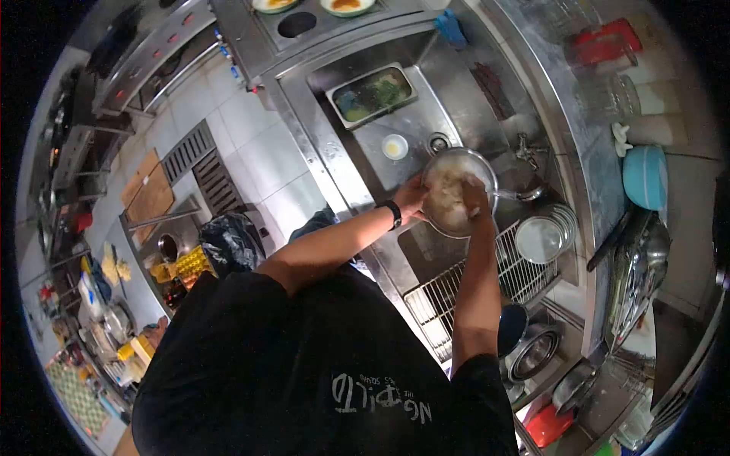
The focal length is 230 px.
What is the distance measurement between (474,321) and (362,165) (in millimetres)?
691

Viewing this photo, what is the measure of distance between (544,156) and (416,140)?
51.2 centimetres

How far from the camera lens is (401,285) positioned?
674 mm

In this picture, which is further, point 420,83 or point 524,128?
point 420,83

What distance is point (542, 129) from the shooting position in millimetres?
526

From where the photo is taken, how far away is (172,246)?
1034mm

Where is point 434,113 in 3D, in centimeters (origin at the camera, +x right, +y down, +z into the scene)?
(26.0, -49.2, 88.0)

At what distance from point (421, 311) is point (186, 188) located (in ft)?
6.92

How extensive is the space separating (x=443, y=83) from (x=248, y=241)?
42.78 inches

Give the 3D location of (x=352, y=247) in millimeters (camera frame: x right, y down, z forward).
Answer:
(-39, 34, 436)

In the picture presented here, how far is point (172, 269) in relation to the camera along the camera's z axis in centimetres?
106.8

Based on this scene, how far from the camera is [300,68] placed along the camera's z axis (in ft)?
1.71

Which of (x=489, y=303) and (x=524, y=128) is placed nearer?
(x=489, y=303)

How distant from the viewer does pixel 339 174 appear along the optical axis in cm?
59.9

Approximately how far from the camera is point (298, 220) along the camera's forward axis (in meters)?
1.27

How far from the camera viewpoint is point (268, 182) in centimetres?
127.5

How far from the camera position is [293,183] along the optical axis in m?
1.26

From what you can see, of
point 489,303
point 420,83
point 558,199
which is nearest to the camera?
point 489,303

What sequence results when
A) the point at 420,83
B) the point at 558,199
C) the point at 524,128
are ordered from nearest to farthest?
1. the point at 524,128
2. the point at 558,199
3. the point at 420,83

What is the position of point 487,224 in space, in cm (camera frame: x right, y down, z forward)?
(25.0, -1.2, 46.7)

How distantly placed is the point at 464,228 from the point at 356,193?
0.30 metres

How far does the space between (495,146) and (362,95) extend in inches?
20.39
